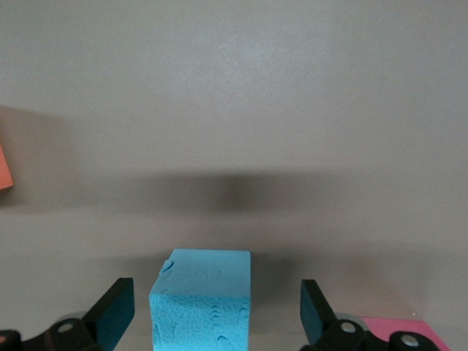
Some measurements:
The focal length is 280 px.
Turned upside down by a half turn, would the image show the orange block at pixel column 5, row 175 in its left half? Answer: No
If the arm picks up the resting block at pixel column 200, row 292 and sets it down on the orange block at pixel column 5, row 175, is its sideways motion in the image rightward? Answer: No
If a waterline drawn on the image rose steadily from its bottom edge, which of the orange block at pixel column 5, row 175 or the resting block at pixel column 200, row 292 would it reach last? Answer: The orange block
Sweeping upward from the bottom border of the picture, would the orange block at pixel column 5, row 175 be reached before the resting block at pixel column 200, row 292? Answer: No
